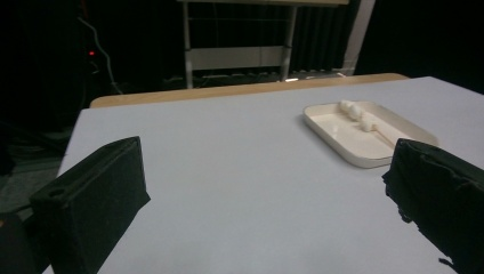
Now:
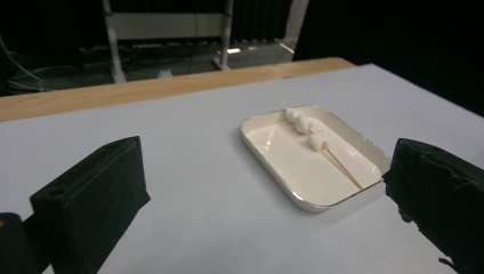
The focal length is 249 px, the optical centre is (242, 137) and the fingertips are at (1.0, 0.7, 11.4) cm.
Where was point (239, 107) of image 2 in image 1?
[301, 102]
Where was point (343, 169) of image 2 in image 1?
[390, 144]
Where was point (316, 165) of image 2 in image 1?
[366, 141]
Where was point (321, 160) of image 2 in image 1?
[371, 138]
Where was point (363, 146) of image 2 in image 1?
[409, 128]
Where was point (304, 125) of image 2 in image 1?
[356, 112]
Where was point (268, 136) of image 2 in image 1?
[326, 120]
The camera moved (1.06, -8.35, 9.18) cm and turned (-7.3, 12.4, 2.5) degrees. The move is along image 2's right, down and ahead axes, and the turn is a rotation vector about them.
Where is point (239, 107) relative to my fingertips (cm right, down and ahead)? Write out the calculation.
Match in image 1: (301, 102)
Lens distortion: small
With the camera's turn undone = (301, 102) rotated by (7.3, -12.4, -2.5) degrees = (245, 69)
Parallax in y = 69 - 107 = -38 px
Pixels from centre = 69 - 137 = -68 px
Depth = (focal length * move down - pixels from centre * move ahead) / parallax = (249 * (-8.35) - (-68) * 9.18) / (-38) = (-2079.15 - (-624.24)) / (-38) = -1454.91 / (-38) = 38.3 cm
Right of the camera = (x - centre x) * depth / focal length = (239 - 242) * 38.3 / 249 = -0.5 cm
Down from the camera = (y - centre y) * depth / focal length = (107 - 137) * 38.3 / 249 = -4.6 cm
From the fingertips = (right, down, depth) - fingertips = (-0.5, -4.6, 38.3) - (1.0, 0.7, 11.4) = (-1.5, -5.3, 26.9) cm
Is that point where the fingertips would close? no
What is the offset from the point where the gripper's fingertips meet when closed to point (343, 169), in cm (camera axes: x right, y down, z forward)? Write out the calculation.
Match in image 1: (390, 144)
Lens distortion: small
With the camera's turn undone = (390, 144) rotated by (7.3, -12.4, -2.5) degrees = (325, 108)
Parallax in y = 108 - 169 = -61 px
Pixels from centre = 108 - 137 = -29 px
Depth = (focal length * move down - pixels from centre * move ahead) / parallax = (249 * (-8.35) - (-29) * 9.18) / (-61) = (-2079.15 - (-266.22)) / (-61) = -1812.93 / (-61) = 29.7 cm
Right of the camera = (x - centre x) * depth / focal length = (343 - 242) * 29.7 / 249 = 12.0 cm
Down from the camera = (y - centre y) * depth / focal length = (169 - 137) * 29.7 / 249 = 3.8 cm
From the fingertips = (right, down, depth) - fingertips = (12.0, 3.8, 29.7) - (1.0, 0.7, 11.4) = (11.0, 3.1, 18.3) cm
Is that point where the fingertips would close? no
